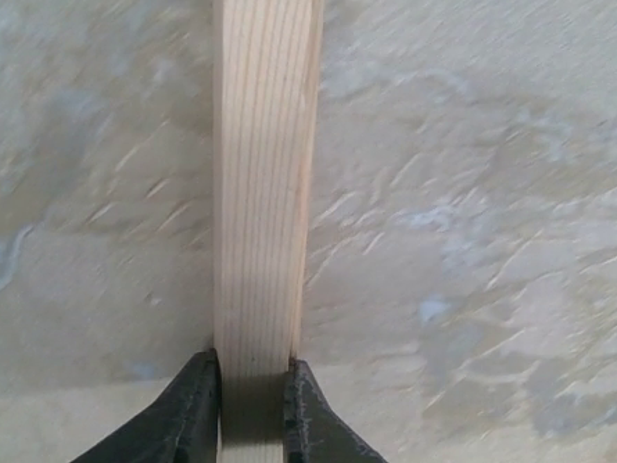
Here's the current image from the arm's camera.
Question: Distance of the point at 366,390 from camera < 7 cm? Reply YES or NO.
Answer: NO

Question: Compared with the point at 113,250, is the point at 596,230 closer to the camera? Reply YES or NO.
Answer: NO

Question: depth from camera for the point at 341,218
A rough figure will do.
Answer: 14 cm

Question: What is the distance between the camera and the point at 368,336? A rough figure will do.
Answer: 16 cm

Question: Check: the point at 271,15 nearer than 16 cm to camera? Reply YES or NO.
Answer: YES

